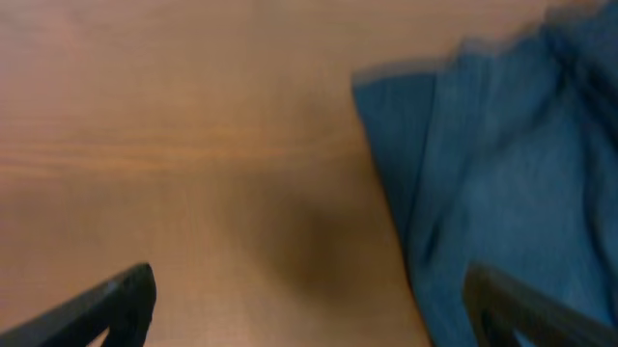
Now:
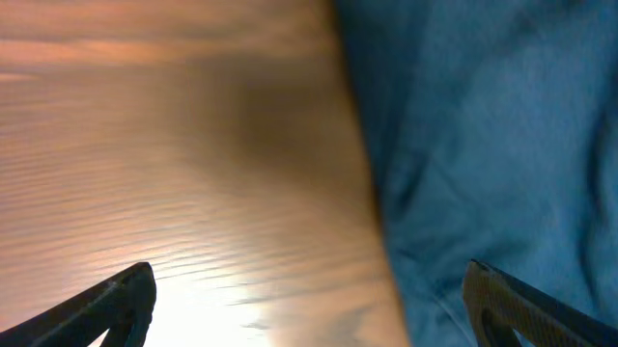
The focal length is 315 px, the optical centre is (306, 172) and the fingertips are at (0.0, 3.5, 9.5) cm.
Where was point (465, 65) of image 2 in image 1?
[466, 160]
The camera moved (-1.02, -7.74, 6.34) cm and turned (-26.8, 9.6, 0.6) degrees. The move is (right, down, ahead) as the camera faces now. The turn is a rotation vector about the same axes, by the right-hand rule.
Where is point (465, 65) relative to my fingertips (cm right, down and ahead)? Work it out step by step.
Same point in image 1: (466, 160)
Lens distortion: small
With the camera's turn undone = (466, 160) rotated by (26.8, -9.6, -0.6) degrees = (419, 3)
Disparity in y = 3 - 65 = -62 px
Pixels from centre = 3 - 172 = -169 px
Depth = (focal length × move down - pixels from centre × move ahead) / disparity = (315 × (-7.74) - (-169) × 6.34) / (-62) = (-2438.1 - (-1071.46)) / (-62) = -1366.64 / (-62) = 22.0 cm
Right of the camera ≈ 11.2 cm
Down from the camera ≈ -7.6 cm
From the fingertips = (right, down, depth) - fingertips = (11.2, -7.6, 22.0) - (0.0, 3.5, 9.5) = (11.2, -11.1, 12.5) cm
Between the fingers? no
